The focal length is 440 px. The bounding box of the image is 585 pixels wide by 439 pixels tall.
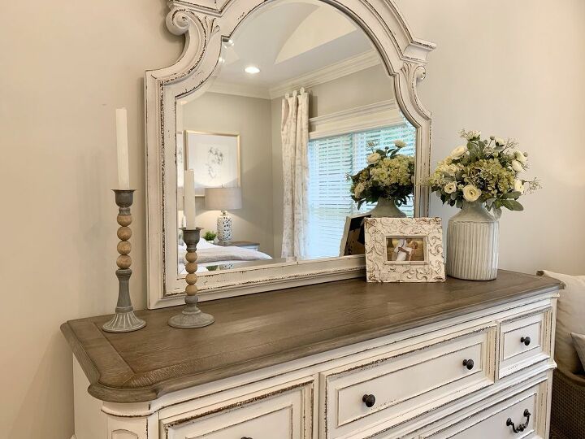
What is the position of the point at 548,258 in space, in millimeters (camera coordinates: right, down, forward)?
(1474, 223, 2551)

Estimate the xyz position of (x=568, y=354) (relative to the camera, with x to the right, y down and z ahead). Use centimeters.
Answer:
(130, 64, 208)

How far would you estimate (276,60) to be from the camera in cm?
144

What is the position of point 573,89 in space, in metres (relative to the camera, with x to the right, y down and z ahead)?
(1.66, -0.77, 2.61)

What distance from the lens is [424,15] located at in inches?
74.3

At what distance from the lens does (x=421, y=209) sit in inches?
72.5

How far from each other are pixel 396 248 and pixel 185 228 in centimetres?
86

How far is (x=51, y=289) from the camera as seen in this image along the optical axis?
1.14 metres

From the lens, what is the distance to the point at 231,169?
1.39 metres

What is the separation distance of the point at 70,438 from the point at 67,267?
0.46 m

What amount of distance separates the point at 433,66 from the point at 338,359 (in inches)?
55.9

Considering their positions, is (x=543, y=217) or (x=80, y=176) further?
(x=543, y=217)

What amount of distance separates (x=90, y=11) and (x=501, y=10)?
6.35 feet

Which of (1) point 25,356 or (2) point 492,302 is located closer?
(1) point 25,356

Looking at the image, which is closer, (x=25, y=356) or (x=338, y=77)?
(x=25, y=356)

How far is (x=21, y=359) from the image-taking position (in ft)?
3.65

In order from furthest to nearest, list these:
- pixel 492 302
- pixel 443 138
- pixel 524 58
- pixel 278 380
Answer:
pixel 524 58 → pixel 443 138 → pixel 492 302 → pixel 278 380

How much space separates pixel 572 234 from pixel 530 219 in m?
0.49

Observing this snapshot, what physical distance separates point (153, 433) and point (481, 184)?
54.2 inches

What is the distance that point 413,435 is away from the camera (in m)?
1.23

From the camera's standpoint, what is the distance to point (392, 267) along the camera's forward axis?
164 cm

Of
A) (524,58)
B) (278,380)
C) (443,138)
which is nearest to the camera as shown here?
(278,380)

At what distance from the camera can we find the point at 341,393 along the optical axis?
1068 millimetres
